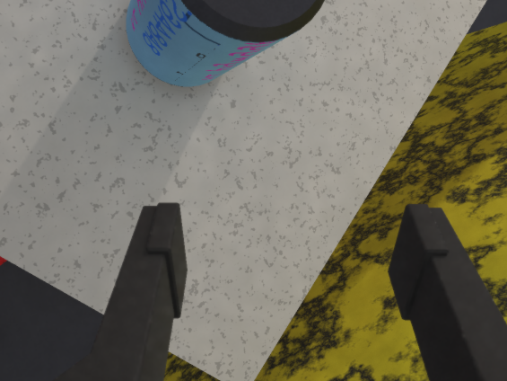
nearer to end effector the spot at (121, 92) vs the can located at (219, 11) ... the can located at (219, 11)
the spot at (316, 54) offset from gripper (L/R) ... right by 3.2 cm
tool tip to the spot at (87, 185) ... 17.2 cm
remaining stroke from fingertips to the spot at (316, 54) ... 20.5 cm
